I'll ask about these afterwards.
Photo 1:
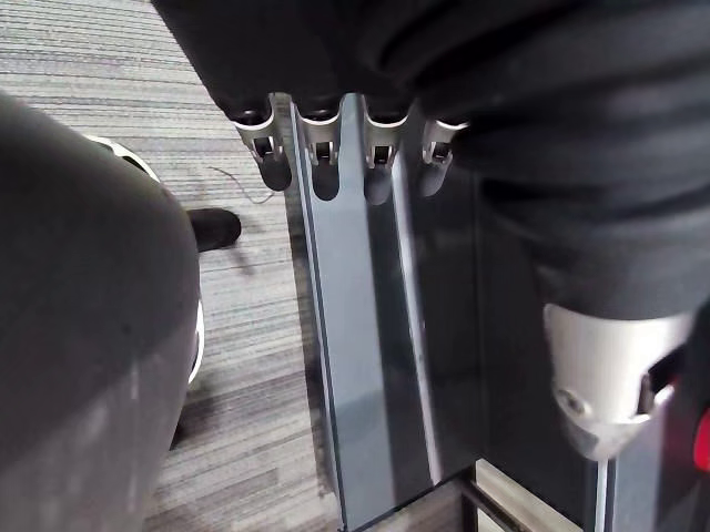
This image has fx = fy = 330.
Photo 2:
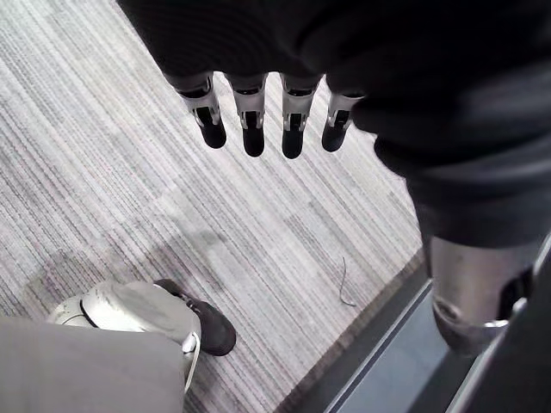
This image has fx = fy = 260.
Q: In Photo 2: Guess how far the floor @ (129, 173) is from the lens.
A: Roughly 21.3 inches from the viewpoint.
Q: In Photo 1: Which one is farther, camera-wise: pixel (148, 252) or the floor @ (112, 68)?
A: Probably the floor @ (112, 68).
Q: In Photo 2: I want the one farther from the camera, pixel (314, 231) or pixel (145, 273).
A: Looks like pixel (314, 231).
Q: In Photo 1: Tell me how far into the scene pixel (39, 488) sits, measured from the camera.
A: It's 3.7 inches away.
